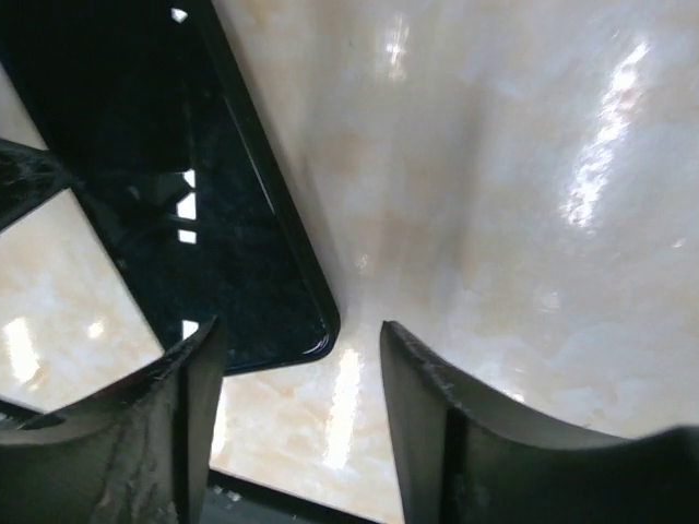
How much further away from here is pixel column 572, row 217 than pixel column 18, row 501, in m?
~0.097 m.
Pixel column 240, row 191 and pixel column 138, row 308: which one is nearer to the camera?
Pixel column 240, row 191.
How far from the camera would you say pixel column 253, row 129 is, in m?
~0.144 m.
